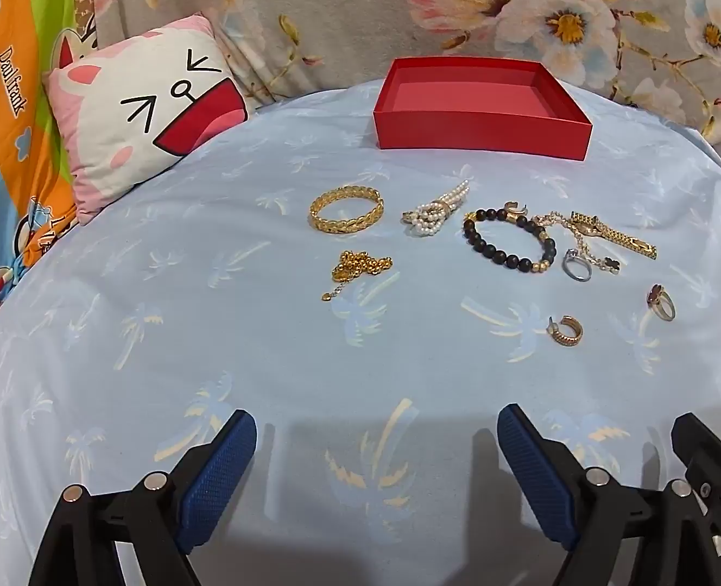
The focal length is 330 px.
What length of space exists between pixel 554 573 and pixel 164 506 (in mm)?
127

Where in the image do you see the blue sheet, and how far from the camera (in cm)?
(211,317), 18.9 cm

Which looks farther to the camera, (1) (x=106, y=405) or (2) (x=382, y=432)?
(1) (x=106, y=405)

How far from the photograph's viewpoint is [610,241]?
19.7 centimetres

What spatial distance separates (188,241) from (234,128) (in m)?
0.311

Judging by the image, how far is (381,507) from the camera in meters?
0.104

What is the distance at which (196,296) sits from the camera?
20.6 centimetres

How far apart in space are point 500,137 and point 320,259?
0.245 m

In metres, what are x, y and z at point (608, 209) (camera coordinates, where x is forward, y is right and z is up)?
(0.227, 0.216, 0.078)

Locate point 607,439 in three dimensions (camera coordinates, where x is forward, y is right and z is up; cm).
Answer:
(10.3, 10.5, -6.0)

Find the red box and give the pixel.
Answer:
[482,132]

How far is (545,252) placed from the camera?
0.189 metres

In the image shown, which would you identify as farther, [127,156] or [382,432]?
[127,156]

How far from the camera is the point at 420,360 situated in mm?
149

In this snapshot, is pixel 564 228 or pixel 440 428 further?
pixel 564 228

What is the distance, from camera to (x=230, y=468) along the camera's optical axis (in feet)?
0.295

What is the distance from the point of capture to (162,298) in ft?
0.691

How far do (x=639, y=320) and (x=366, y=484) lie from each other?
0.172 m

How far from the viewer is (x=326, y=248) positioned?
22.2 centimetres
